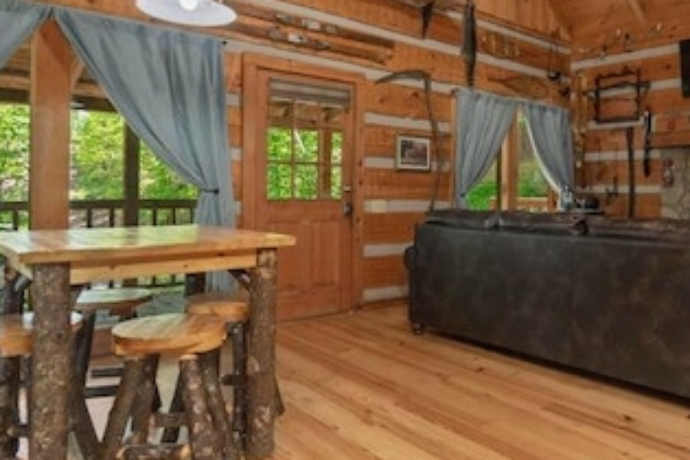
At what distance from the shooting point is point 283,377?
3204mm

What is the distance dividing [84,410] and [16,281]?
0.60 m

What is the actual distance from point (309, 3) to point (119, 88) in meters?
1.67

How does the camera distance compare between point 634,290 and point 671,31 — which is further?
point 671,31

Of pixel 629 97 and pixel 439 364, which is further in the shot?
pixel 629 97

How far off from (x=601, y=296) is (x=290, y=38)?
121 inches

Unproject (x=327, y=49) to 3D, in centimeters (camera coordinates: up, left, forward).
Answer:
(154, 10, 456)

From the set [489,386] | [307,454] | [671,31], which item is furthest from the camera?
[671,31]

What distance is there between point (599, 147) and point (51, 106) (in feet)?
18.1

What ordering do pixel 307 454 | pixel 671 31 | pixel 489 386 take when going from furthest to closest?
pixel 671 31
pixel 489 386
pixel 307 454

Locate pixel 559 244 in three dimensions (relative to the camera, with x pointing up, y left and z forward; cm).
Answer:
(-8, -122, 287)

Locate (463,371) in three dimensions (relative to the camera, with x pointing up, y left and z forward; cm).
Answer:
(-81, -72, 313)

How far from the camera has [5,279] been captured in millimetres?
2513

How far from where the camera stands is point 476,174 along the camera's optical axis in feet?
17.9

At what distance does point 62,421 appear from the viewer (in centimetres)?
189

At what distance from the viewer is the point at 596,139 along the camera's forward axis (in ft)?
20.3

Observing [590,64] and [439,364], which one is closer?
[439,364]

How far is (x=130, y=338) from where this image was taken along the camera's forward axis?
1902 mm

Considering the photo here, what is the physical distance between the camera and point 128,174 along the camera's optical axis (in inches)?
254

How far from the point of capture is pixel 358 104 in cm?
476

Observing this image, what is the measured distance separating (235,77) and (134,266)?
255cm

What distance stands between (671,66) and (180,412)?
584 centimetres

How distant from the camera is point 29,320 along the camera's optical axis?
86.5 inches
